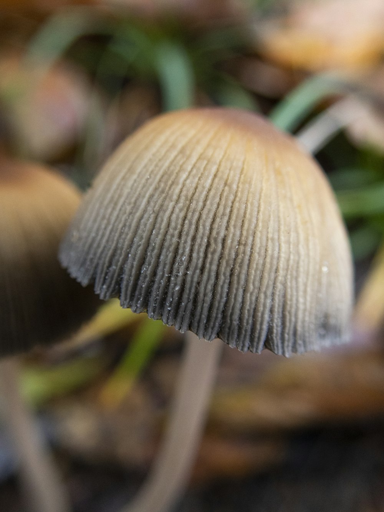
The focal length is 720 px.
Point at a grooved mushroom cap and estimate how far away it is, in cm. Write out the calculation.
Pixel: (218, 233)
Opposite edges: (95, 181), (351, 292)
Span in the image = sqrt((351 - 95)**2 + (292 - 181)**2) = 279 px
Physical span ~ 2.4 cm
Depth = focal length * physical span / span in the image = 720 * 2.4 / 279 = 6.2 cm
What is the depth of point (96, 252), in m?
0.063
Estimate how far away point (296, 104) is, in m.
0.091
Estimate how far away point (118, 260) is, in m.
0.062
